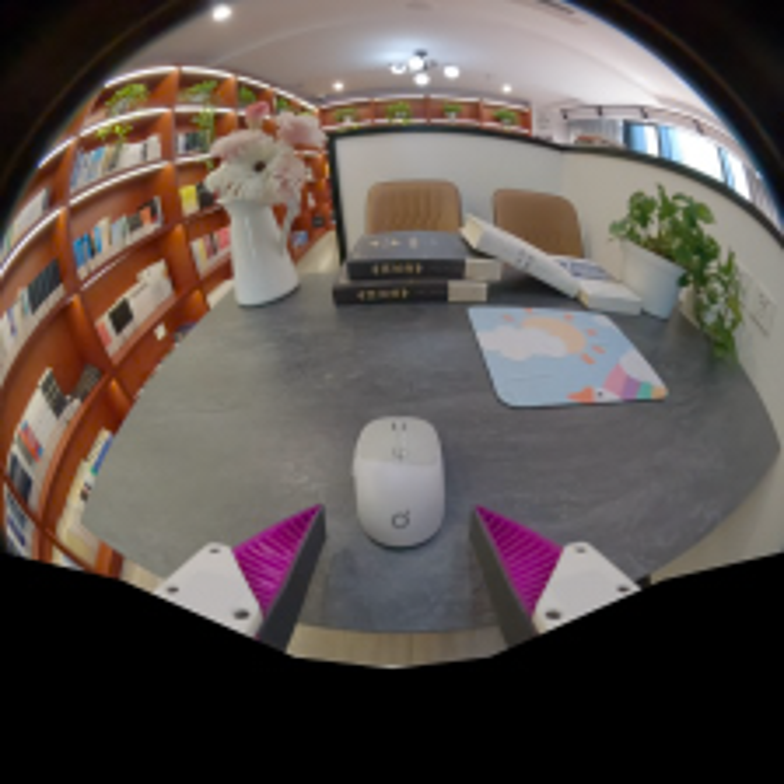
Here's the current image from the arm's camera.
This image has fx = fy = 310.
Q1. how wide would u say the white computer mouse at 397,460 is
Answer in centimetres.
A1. 6

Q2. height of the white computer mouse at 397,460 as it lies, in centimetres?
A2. 4

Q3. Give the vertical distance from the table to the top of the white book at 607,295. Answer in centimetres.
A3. 3

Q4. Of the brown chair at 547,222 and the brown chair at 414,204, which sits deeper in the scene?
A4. brown chair at 414,204

